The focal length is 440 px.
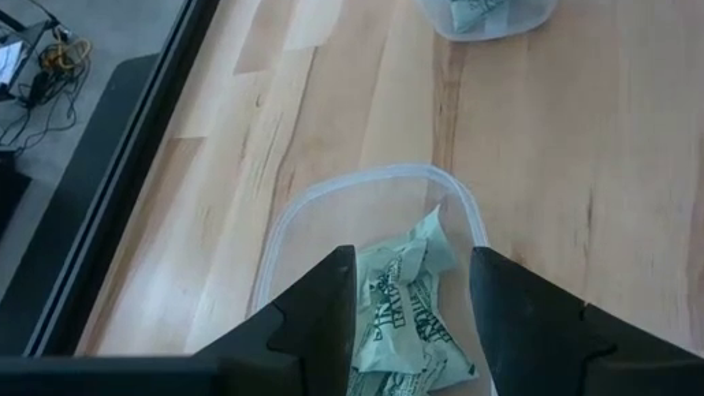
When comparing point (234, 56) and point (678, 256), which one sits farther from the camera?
point (234, 56)

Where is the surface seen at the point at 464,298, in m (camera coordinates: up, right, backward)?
(-0.044, 0.049, -0.191)

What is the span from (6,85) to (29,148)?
430 millimetres

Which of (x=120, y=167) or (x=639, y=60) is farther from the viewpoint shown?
(x=120, y=167)

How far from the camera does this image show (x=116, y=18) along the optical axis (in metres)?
2.509

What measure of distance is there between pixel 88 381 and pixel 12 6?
151.00 inches

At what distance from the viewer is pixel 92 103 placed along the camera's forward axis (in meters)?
2.245

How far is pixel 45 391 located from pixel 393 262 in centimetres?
15.8

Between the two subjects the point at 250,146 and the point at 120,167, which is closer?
the point at 250,146

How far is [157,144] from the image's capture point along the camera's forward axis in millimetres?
349

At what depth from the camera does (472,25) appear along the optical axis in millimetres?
238

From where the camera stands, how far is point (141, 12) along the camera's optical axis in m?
2.389

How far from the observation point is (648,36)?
20.0 cm

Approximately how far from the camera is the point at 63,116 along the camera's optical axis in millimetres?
2323

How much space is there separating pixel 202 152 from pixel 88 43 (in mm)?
2749

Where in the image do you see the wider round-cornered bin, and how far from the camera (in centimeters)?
(282,231), 25.8 centimeters

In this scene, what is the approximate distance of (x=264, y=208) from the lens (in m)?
0.273

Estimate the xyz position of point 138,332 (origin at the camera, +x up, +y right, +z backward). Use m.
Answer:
(-0.083, -0.131, -0.280)
